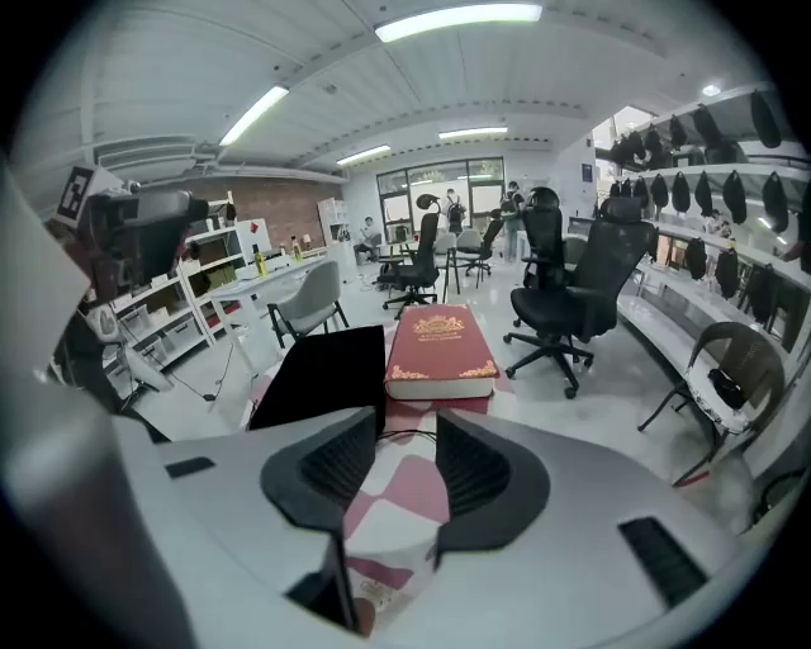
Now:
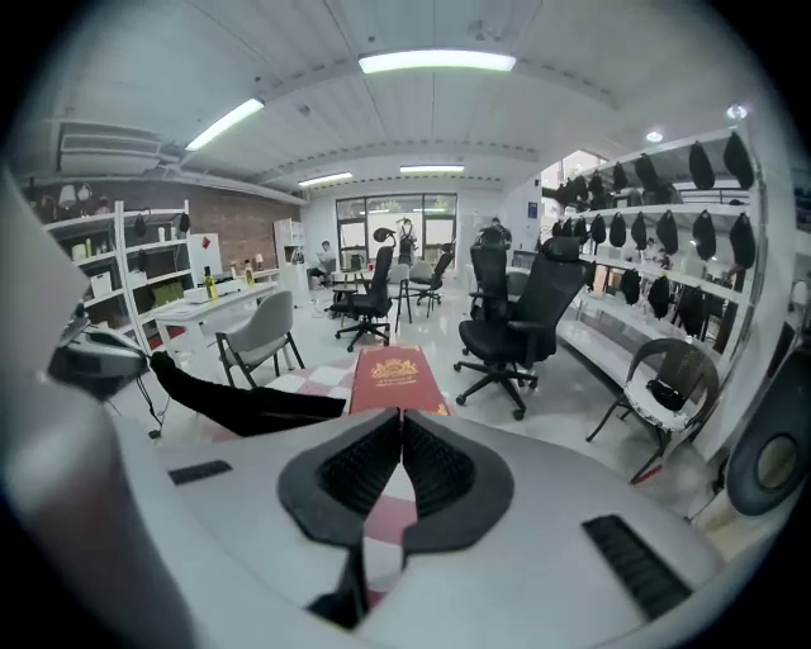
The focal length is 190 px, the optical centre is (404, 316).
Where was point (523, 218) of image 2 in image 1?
[578, 182]
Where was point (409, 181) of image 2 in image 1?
[451, 148]
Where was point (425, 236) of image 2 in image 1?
[472, 204]
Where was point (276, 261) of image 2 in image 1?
[324, 240]
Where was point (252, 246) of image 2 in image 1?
[299, 227]
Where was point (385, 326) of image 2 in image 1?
[433, 296]
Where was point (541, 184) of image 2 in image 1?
[594, 144]
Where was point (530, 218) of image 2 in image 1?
[585, 182]
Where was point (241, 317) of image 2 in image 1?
[291, 290]
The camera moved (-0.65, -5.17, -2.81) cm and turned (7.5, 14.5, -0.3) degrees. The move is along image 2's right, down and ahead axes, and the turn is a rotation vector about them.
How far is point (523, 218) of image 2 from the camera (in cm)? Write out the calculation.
Same point in image 1: (578, 182)
Lens distortion: too large to triangulate
Estimated depth ≈ 430.2 cm
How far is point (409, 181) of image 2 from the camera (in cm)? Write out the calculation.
Same point in image 1: (451, 148)
Lens distortion: too large to triangulate
Estimated depth ≈ 425.1 cm
